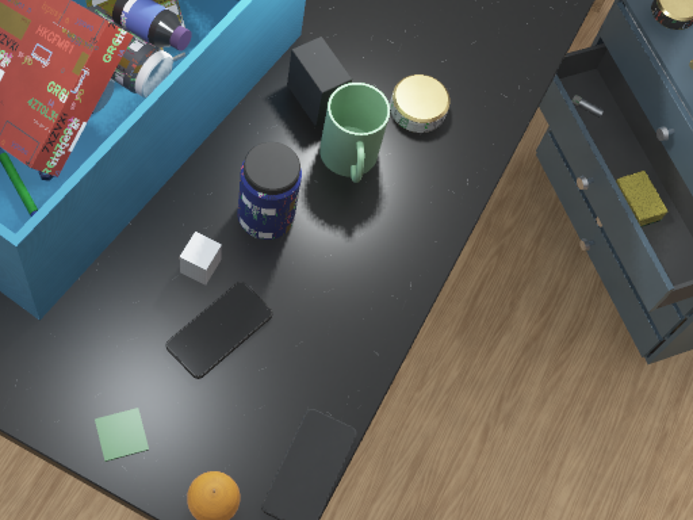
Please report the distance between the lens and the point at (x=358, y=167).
1.54 m
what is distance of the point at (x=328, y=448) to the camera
1.43 m
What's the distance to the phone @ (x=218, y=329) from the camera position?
1.48 m
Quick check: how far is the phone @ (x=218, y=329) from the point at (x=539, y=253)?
1.24 m
